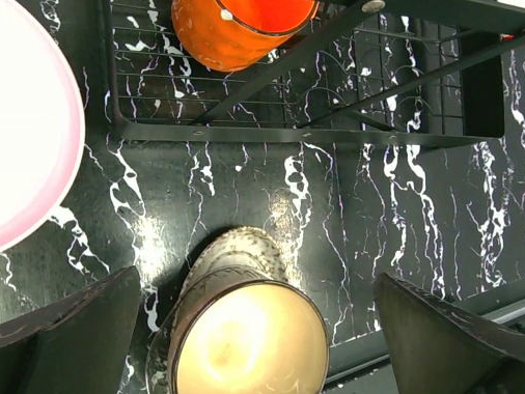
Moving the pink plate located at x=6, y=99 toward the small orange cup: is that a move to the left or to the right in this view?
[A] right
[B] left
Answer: A
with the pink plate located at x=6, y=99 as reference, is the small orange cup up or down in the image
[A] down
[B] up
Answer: B
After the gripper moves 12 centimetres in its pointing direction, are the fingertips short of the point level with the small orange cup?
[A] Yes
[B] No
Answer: A
